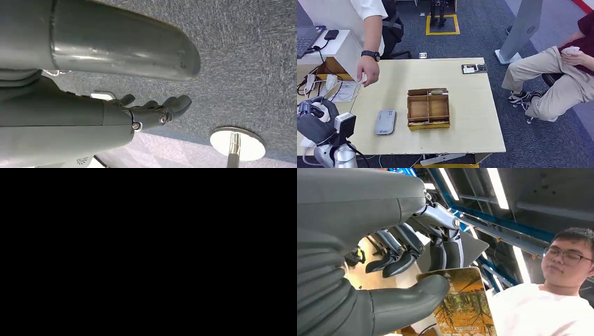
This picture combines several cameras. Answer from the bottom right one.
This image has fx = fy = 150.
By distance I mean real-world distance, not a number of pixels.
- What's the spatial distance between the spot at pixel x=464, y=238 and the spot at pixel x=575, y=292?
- The distance is about 44.5 centimetres.
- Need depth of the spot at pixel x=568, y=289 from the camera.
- Roughly 54.2 centimetres from the viewpoint.
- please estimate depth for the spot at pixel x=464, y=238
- The camera is 60.4 centimetres from the spot at pixel x=464, y=238.
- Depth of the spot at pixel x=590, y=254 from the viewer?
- Estimated at 48.8 centimetres.
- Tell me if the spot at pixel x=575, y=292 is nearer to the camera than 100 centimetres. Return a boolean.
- true
